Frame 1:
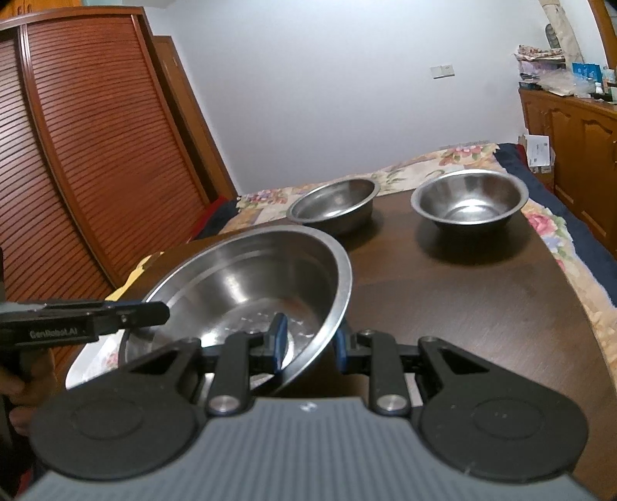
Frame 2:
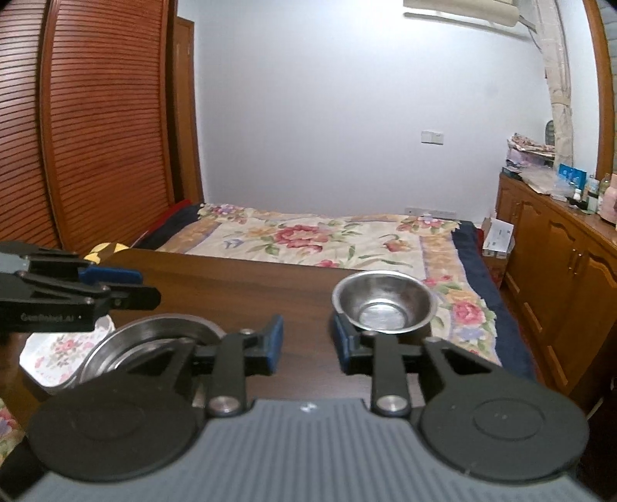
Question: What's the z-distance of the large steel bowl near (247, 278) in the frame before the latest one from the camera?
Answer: Somewhere near 215 mm.

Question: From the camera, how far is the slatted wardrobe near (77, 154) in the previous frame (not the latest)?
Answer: I'd estimate 748 mm.

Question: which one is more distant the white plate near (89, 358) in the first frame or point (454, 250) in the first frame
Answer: The white plate near (89, 358) in the first frame is further.

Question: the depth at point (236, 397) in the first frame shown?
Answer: Looks like 60 mm.

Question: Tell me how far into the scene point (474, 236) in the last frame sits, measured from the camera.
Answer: Roughly 1234 mm from the viewpoint.

